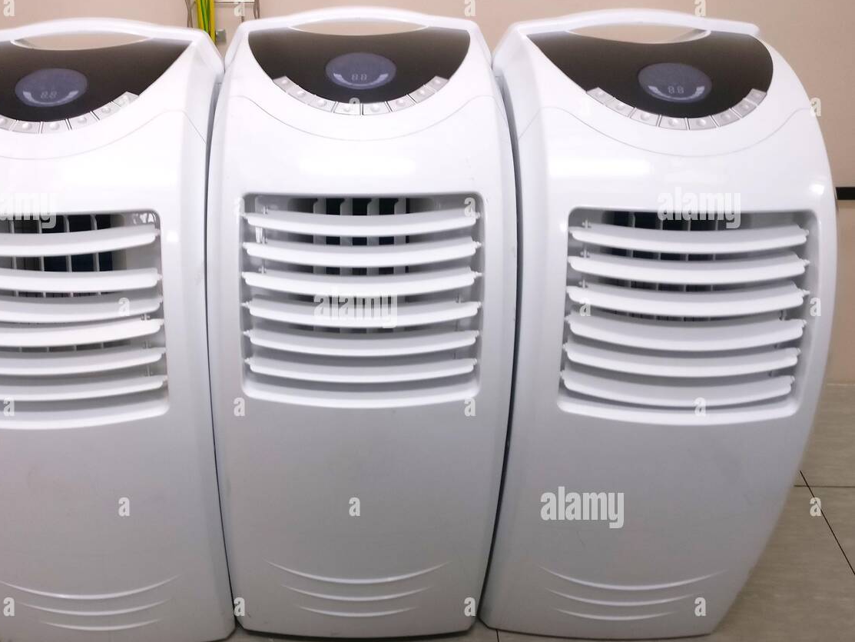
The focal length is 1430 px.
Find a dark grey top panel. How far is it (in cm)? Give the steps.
Pixel: (665, 70)
Endpoints: (529, 38), (771, 78)
Apparent size = sqrt((771 - 529)**2 + (78 - 38)**2) = 245 px
True size ~ 29.2 cm
Distance = focal length * true size / apparent size = 1430 * 29.2 / 245 = 170.4 cm
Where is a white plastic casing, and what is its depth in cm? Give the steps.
Pixel: (336, 444)
Endpoints: (356, 633), (362, 8)
Apparent size = sqrt((362 - 356)**2 + (633 - 8)**2) = 625 px
True size ~ 73.9 cm
Distance = focal length * true size / apparent size = 1430 * 73.9 / 625 = 169.1 cm
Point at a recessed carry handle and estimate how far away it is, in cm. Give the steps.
Pixel: (634, 21)
Endpoints: (516, 23), (756, 27)
Apparent size = sqrt((756 - 516)**2 + (27 - 23)**2) = 240 px
True size ~ 29.7 cm
Distance = focal length * true size / apparent size = 1430 * 29.7 / 240 = 177.0 cm
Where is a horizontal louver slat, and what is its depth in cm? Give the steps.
Pixel: (690, 240)
Endpoints: (571, 234), (804, 240)
Apparent size = sqrt((804 - 571)**2 + (240 - 234)**2) = 233 px
True size ~ 26.5 cm
Distance = focal length * true size / apparent size = 1430 * 26.5 / 233 = 162.6 cm
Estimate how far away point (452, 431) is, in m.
1.693
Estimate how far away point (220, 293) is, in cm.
163.5
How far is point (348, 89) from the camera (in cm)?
168.3
